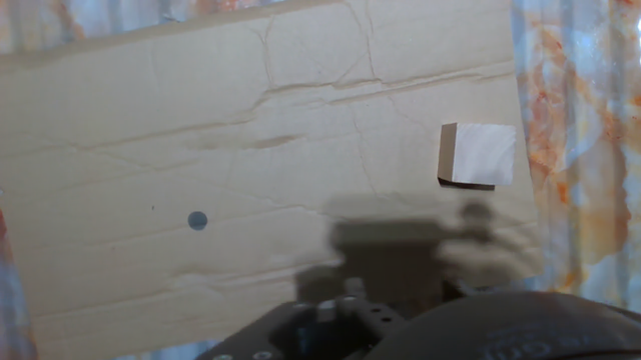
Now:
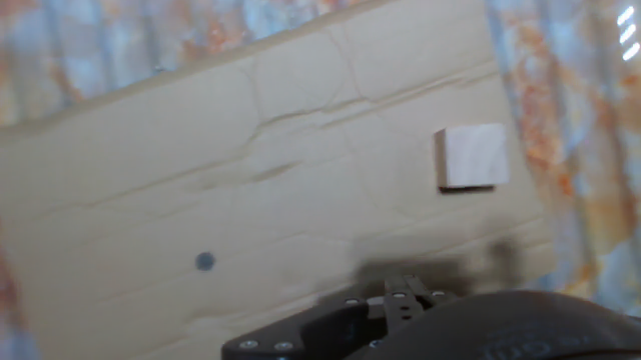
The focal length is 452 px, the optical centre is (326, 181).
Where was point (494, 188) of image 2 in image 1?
[494, 187]
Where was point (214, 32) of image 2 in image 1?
out of view
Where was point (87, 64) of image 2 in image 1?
[93, 1]
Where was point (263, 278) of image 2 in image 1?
[251, 247]
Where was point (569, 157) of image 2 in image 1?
[570, 166]
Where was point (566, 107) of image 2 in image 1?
[575, 116]
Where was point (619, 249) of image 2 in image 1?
[606, 261]
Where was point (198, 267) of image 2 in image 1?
[190, 225]
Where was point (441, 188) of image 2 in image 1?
[441, 181]
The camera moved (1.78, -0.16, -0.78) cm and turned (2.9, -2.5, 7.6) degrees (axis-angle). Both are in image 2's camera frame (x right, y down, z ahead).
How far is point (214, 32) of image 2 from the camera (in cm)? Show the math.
In image 1: out of view, so can't triangulate
Estimated depth ≈ 42.8 cm
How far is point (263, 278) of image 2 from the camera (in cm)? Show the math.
In image 1: (251, 247)
Lens distortion: small
Corrected for the turn = (251, 247) rotated by (-2.9, 2.5, -7.6) degrees = (281, 278)
Disparity in x = 281 - 263 = 18 px
Pixels from centre = 281 - 326 = -45 px
Depth = (focal length · move right - pixels from centre · move ahead) / disparity = (452 · 1.78 - (-45) · (-0.78)) / 18 = (804.56 - 35.1) / 18 = 769.46 / 18 = 42.7 cm
